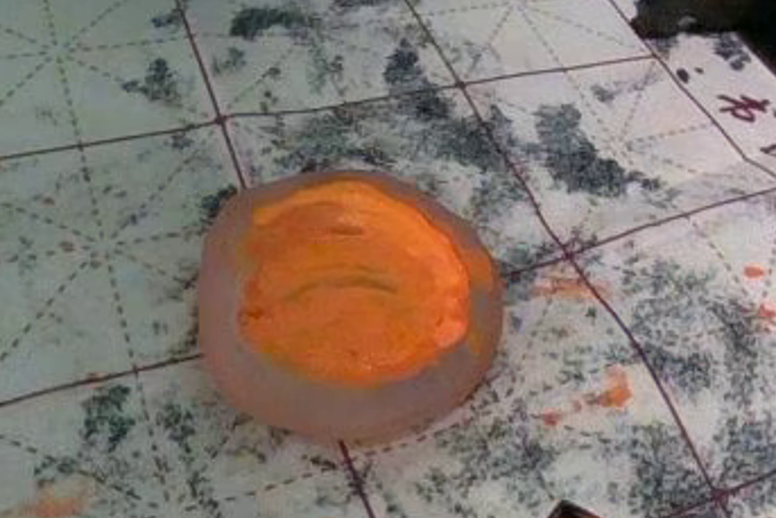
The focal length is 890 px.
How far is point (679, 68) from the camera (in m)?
0.406
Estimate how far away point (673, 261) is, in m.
0.320
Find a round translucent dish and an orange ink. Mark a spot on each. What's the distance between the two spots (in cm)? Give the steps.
Round translucent dish: at (306, 252), depth ≈ 28.4 cm
Orange ink: at (356, 290), depth ≈ 27.8 cm
Gap across the image ≈ 2.1 cm
Depth gap = 28.4 - 27.8 = 0.6 cm
Total distance = sqrt(gap across the image^2 + depth gap^2) = sqrt(2.1^2 + 0.6^2) = 2.2 cm
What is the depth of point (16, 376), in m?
0.254
